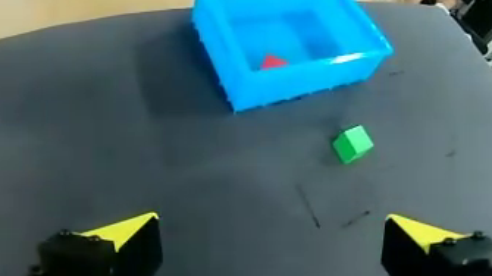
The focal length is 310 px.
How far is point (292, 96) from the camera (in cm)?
37.6
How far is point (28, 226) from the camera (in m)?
0.200
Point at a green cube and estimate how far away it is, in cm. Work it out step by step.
Location: (353, 143)
Edges: (336, 153), (368, 135)
Apparent span = √((368 − 336)² + (153 − 135)²) = 37 px
Real span ≈ 4.2 cm
Distance from the camera = focal length × real span ÷ apparent span = 310 × 4.2 ÷ 37 = 35.2 cm
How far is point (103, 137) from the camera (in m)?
0.277
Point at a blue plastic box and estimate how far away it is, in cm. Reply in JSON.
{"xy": [294, 18], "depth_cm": 46.9}
